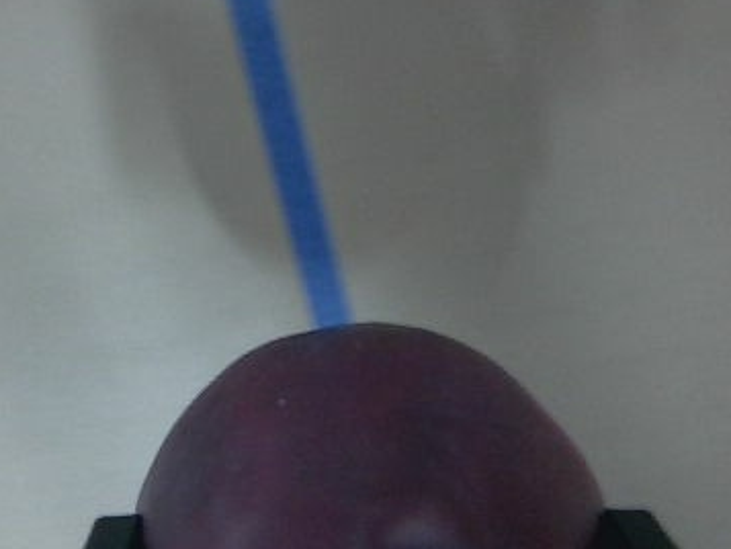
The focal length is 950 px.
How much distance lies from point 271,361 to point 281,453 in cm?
2.1

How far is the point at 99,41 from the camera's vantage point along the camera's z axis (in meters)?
0.215

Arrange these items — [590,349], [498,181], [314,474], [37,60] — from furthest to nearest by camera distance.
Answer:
[590,349] → [498,181] → [37,60] → [314,474]

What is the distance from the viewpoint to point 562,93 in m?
0.230

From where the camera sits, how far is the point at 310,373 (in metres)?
0.142

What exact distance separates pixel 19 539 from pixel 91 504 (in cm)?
2.4

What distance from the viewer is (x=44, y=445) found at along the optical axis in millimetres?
254

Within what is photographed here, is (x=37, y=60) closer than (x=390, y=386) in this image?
No

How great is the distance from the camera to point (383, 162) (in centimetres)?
23.3

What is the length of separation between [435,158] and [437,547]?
0.420ft

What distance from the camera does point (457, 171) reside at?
0.235 m

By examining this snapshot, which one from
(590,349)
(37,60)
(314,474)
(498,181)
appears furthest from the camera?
(590,349)

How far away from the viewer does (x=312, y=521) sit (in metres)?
0.123

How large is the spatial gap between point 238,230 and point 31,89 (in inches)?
2.37

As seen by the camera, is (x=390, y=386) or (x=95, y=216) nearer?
(x=390, y=386)

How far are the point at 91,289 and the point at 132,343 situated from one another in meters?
0.018

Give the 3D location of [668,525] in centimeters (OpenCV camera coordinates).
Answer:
(8.5, 7.0, 28.1)

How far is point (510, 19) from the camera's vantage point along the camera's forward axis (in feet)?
0.729

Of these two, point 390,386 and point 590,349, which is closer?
point 390,386

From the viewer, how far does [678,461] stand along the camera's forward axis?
0.273m

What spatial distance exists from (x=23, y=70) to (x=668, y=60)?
0.153 meters

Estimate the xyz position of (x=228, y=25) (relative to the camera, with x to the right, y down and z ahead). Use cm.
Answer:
(-3.2, -5.8, 21.7)

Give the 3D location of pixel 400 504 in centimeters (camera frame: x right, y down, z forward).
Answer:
(0.4, 2.9, 12.4)
